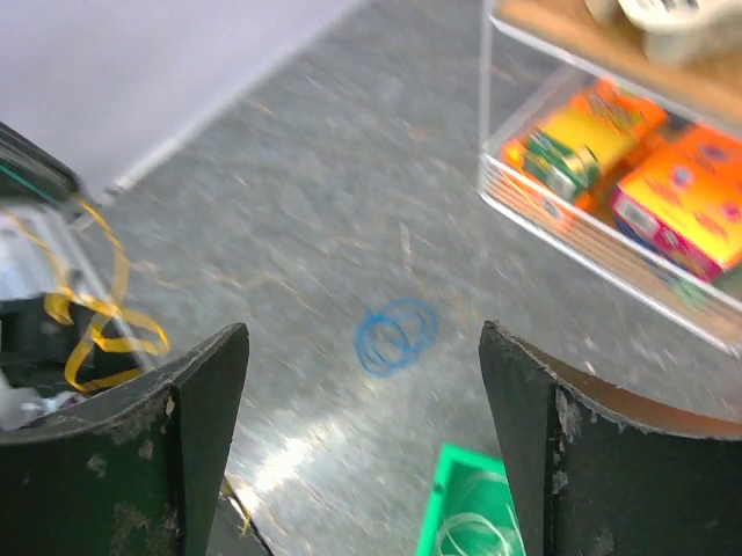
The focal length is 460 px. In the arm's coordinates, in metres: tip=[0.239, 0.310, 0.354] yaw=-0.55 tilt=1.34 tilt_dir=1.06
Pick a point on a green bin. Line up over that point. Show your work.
Green bin: pixel (470, 518)
Going straight down, the gripper lands at: (430, 444)
Offset right in the image ≈ 0.031 m
Offset up in the image ≈ -0.066 m
Image right, in the arm's axes = (cos(yaw), sin(yaw)) = (cos(-0.55), sin(-0.55)) = (0.853, -0.523)
Image up, in the arm's axes = (-sin(yaw), cos(yaw)) = (0.523, 0.853)
Move = offset right × image right + offset up × image up = 0.031 × (0.853, -0.523) + (-0.066) × (0.523, 0.853) = (-0.008, -0.073) m
Target = tip + move = (0.239, 0.310) + (-0.008, -0.073) = (0.231, 0.237) m
Distance to move = √((-0.008)² + (-0.073)²) = 0.073 m
Lined up to begin with (within 0.02 m)? 0.073 ≥ 0.02, so no
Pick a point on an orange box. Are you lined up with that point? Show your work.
Orange box: pixel (678, 202)
Going straight down, the gripper lands at: (430, 444)
Offset right in the image ≈ 0.228 m
Offset up in the image ≈ 0.169 m
Image right, in the arm's axes = (cos(yaw), sin(yaw)) = (cos(-0.55), sin(-0.55)) = (0.853, -0.523)
Image up, in the arm's axes = (-sin(yaw), cos(yaw)) = (0.523, 0.853)
Move = offset right × image right + offset up × image up = 0.228 × (0.853, -0.523) + 0.169 × (0.523, 0.853) = (0.283, 0.025) m
Target = tip + move = (0.239, 0.310) + (0.283, 0.025) = (0.522, 0.335) m
Distance to move = √(0.283² + 0.025²) = 0.284 m
Lined up (within 0.02 m)? 0.284 ≥ 0.02, so no
